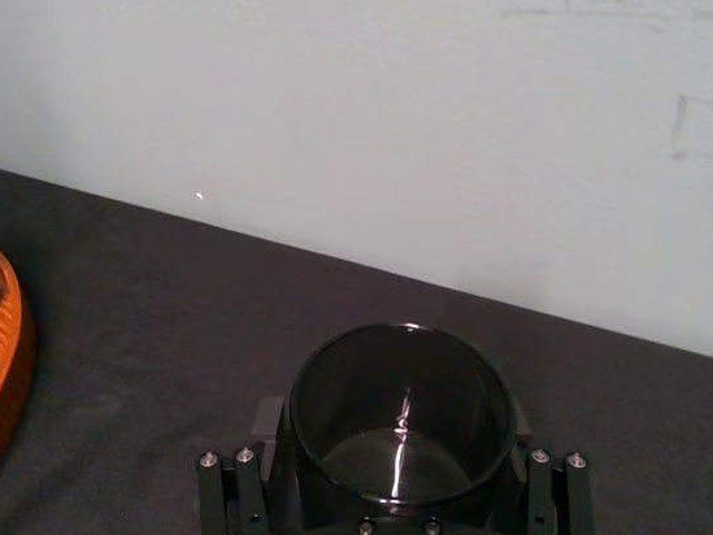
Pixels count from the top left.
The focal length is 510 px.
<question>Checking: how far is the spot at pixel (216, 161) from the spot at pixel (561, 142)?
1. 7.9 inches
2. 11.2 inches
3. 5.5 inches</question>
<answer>1</answer>
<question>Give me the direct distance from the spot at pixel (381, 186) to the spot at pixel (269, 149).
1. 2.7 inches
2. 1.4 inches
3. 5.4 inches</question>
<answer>1</answer>
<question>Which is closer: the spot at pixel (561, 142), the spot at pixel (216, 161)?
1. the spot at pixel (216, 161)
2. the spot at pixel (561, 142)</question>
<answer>2</answer>
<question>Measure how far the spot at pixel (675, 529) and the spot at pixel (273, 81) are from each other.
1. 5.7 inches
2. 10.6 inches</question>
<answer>2</answer>
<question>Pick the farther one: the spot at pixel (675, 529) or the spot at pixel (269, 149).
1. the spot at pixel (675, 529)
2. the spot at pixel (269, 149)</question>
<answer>2</answer>
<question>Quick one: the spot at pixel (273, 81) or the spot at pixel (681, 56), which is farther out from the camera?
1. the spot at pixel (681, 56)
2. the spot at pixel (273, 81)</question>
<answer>2</answer>
